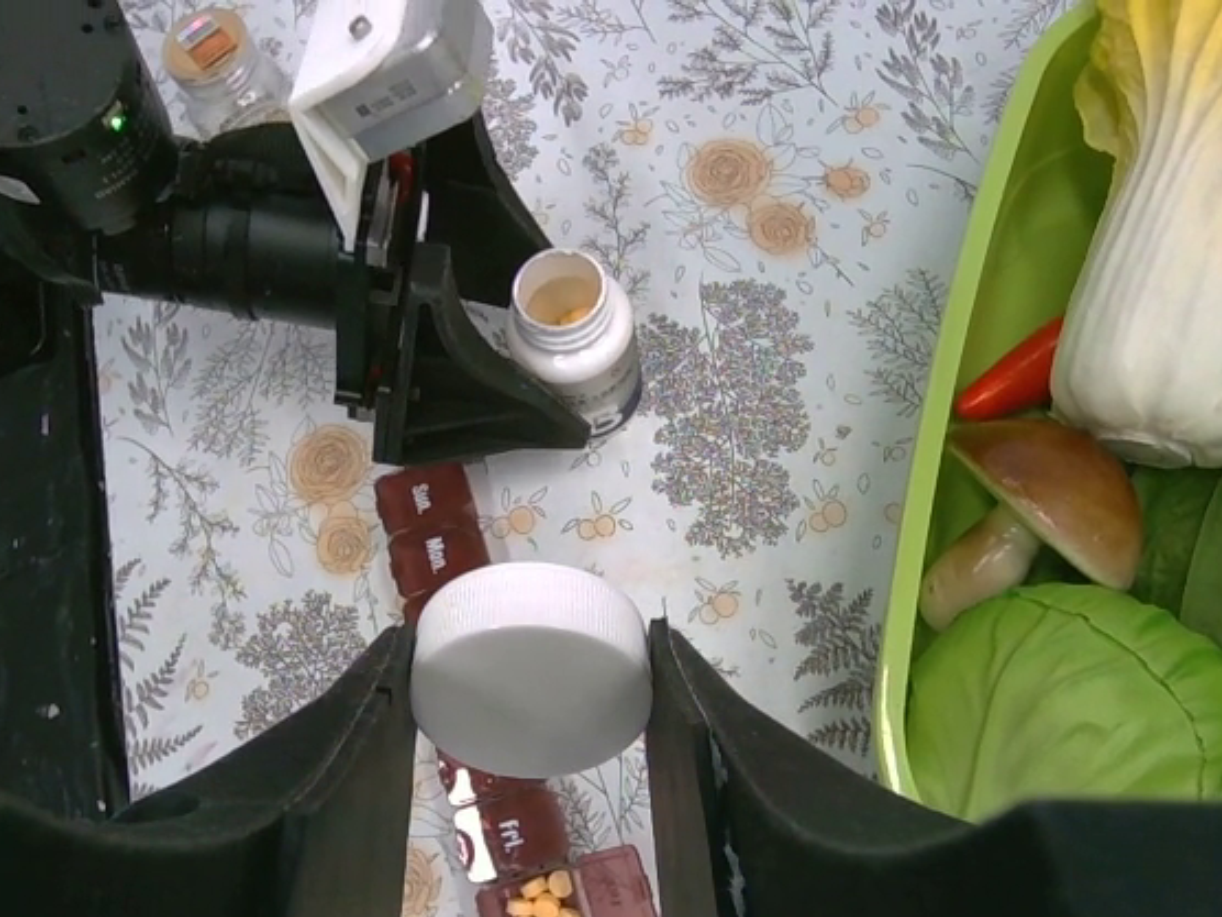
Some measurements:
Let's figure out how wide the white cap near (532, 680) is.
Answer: 35 mm.
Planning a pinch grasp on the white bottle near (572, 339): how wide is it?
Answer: 44 mm.
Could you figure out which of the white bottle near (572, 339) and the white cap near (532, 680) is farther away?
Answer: The white bottle.
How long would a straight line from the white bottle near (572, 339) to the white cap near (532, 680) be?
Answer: 208 mm.
